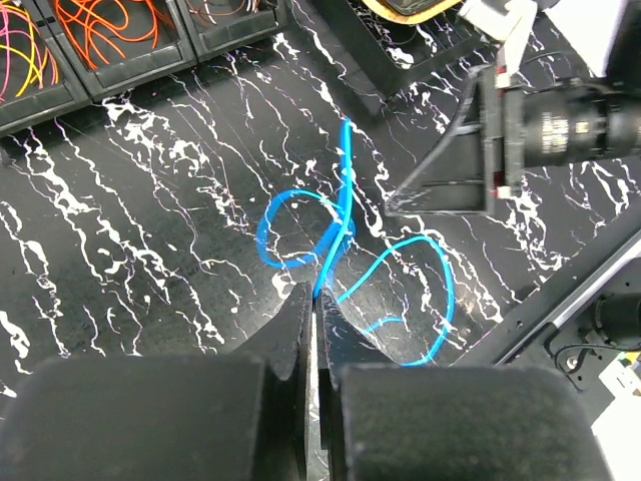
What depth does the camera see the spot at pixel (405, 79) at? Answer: Maybe 46.5 centimeters.
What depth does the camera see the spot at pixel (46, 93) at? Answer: Maybe 38.9 centimeters.
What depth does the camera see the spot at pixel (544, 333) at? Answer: Maybe 47.9 centimeters.
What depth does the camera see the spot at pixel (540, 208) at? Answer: Maybe 51.7 centimeters.
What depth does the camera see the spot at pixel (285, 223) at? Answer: Maybe 45.0 centimeters.
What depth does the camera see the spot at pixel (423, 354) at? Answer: Maybe 44.8 centimeters.
